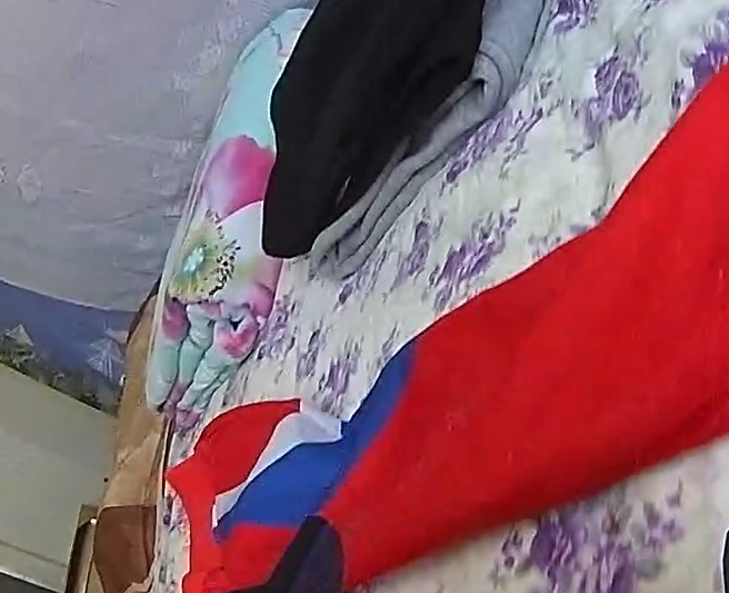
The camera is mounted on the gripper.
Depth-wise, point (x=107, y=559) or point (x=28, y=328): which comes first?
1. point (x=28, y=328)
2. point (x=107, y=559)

2

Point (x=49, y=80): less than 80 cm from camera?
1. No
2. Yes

1

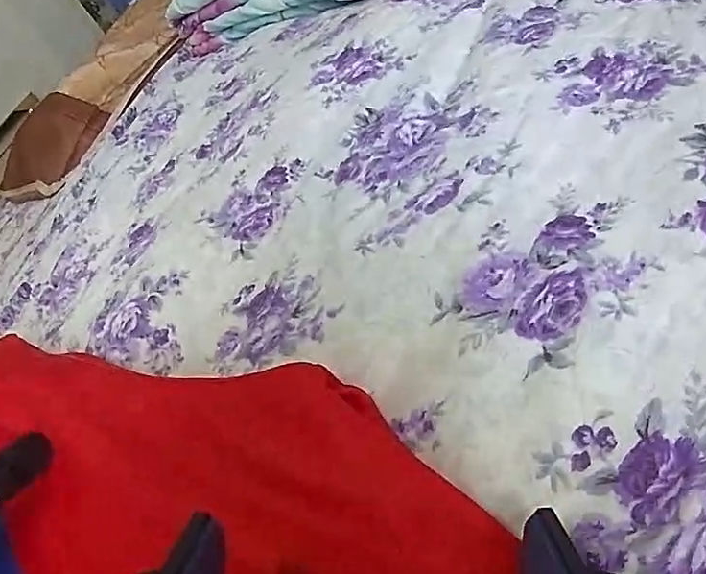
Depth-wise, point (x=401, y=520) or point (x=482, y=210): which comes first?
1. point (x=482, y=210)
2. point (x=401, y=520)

2

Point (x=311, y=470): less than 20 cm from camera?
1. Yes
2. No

1

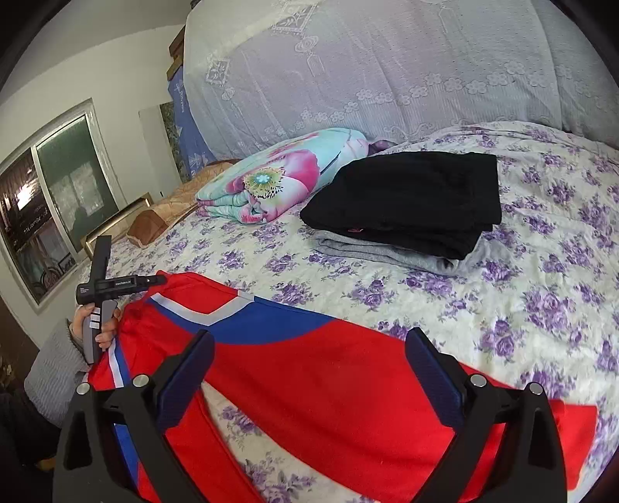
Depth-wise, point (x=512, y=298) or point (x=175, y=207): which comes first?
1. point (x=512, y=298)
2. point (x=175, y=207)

1

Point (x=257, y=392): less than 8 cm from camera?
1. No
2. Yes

1

